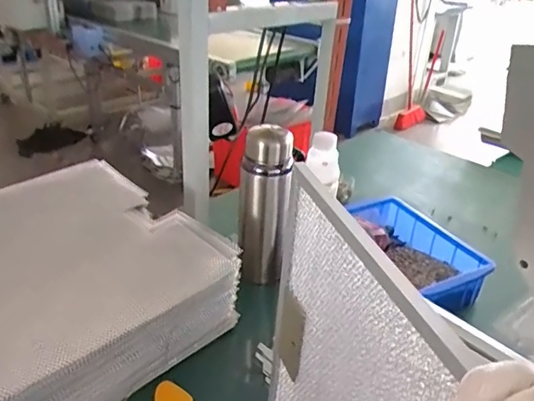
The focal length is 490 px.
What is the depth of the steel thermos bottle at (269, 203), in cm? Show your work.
Edge pixels: (273, 124), (253, 283)
True size: about 25.3 cm
Size in the image = sqrt((273 - 253)^2 + (283 - 124)^2) = 160 px
Depth = focal length * true size / size in the image = 490 * 25.3 / 160 = 77.5 cm
